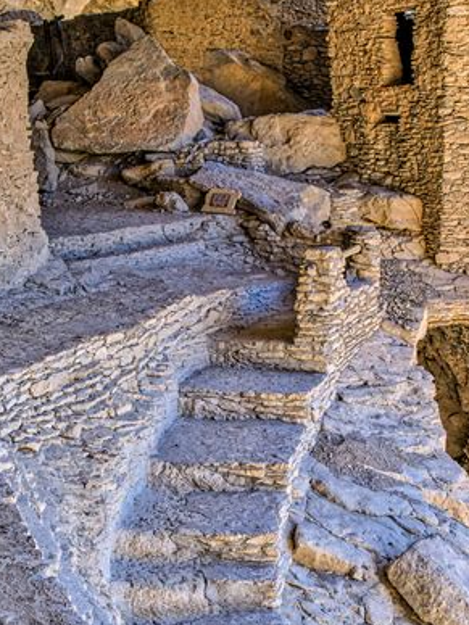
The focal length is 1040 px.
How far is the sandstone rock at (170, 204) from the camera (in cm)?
1046.9
